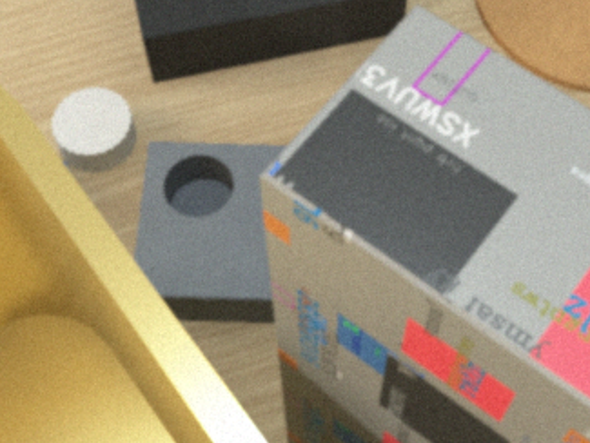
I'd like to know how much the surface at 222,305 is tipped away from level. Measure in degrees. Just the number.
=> 88
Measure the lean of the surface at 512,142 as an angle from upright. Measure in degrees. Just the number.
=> 90
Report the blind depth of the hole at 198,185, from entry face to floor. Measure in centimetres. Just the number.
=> 1.8
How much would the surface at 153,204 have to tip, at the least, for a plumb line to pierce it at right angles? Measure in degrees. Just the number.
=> 1
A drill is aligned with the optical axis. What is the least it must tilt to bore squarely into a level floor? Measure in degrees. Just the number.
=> 26
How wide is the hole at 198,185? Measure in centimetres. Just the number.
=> 2.4
